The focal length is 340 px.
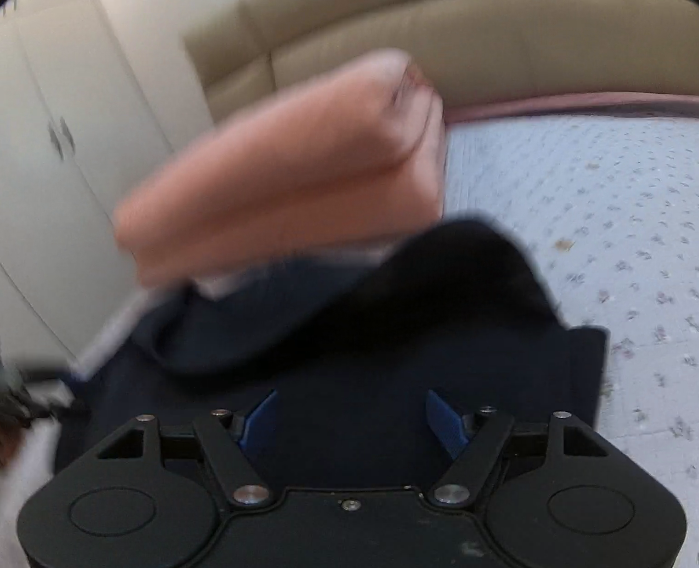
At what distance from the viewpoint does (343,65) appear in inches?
29.14

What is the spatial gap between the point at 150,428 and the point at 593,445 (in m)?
0.114

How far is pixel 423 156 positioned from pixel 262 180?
195mm

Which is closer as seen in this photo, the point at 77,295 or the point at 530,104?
the point at 530,104

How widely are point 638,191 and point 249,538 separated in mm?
468

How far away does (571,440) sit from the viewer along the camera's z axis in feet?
0.227

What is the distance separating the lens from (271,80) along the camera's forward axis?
83.8cm

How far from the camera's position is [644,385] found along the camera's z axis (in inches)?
5.72

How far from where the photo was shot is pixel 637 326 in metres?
0.177

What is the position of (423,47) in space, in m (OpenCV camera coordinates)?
(0.167, -0.552, 0.643)

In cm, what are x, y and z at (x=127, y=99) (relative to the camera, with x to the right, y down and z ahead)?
(-102.0, -87.4, 116.9)

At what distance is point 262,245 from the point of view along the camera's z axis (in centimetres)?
46.3

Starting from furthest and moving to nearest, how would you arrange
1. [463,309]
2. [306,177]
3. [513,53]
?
[513,53]
[306,177]
[463,309]

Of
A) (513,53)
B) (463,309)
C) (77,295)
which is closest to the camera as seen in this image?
(463,309)

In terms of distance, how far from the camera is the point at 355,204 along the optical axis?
1.260 ft

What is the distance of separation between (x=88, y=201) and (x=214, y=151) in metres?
1.109

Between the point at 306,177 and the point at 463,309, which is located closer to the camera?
the point at 463,309

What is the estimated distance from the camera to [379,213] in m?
0.379

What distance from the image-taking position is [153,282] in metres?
0.591

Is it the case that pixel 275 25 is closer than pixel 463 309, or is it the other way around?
pixel 463 309

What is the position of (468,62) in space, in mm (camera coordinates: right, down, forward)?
(262, -508, 624)

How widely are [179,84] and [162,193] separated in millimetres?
1177

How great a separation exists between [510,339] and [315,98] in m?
0.318
